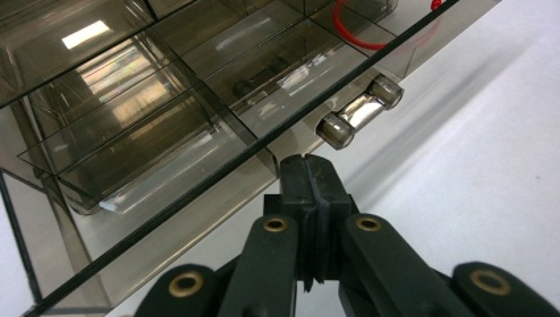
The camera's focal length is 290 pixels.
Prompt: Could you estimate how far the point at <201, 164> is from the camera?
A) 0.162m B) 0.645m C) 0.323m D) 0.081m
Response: A

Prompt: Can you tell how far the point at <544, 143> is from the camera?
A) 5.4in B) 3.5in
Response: A

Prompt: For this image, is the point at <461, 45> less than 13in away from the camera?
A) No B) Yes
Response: B

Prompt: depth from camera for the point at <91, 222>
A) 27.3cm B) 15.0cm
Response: B

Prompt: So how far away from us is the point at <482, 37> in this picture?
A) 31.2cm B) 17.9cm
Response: B

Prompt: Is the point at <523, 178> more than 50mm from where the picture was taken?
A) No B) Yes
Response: B

